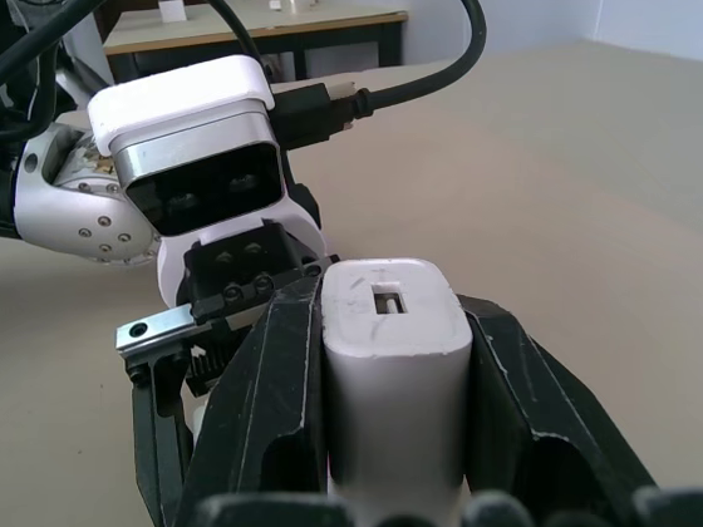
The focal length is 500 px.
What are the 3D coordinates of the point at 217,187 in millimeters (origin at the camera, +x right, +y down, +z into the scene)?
(-39, -22, 142)

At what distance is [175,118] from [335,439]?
93 mm

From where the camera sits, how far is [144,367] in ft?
0.471

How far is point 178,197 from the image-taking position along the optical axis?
0.455 ft

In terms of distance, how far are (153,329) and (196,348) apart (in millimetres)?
14

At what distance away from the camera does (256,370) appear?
0.214ft

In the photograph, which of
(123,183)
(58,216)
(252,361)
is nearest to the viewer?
(252,361)

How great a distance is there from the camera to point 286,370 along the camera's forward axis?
2.54 inches

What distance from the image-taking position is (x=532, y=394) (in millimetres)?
63

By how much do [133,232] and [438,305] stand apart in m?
0.196

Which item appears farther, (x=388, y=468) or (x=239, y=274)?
(x=239, y=274)

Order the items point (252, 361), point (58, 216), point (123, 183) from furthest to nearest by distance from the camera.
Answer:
point (58, 216)
point (123, 183)
point (252, 361)

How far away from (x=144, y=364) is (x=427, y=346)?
103mm

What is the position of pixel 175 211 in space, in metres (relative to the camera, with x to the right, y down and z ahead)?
(-0.052, -0.015, 0.144)

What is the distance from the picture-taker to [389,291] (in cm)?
8.4

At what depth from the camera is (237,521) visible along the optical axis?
48 mm

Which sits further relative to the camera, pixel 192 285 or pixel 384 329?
pixel 192 285

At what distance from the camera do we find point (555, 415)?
0.203ft

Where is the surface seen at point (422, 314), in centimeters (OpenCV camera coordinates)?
(1.1, 0.8, 7.7)

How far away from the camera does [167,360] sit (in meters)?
0.145
